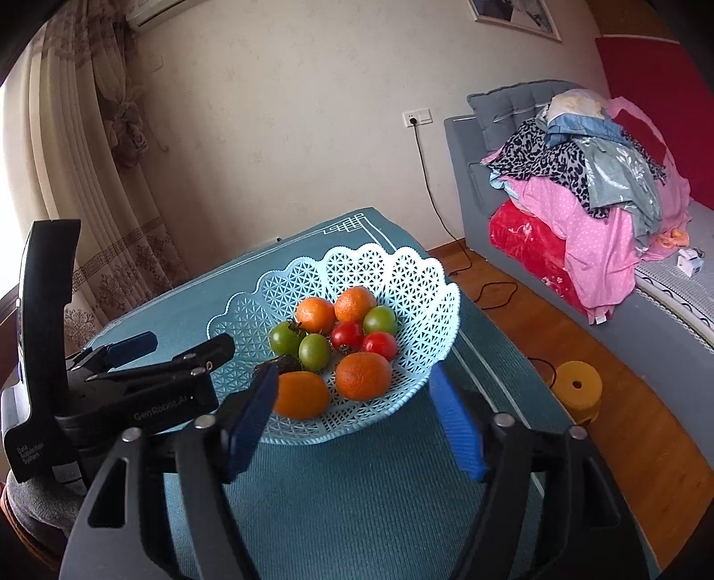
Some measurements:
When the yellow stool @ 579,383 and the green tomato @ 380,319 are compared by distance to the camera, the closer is the green tomato.
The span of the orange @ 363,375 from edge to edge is 4 cm.
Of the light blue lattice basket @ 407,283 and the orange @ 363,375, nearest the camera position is the orange.
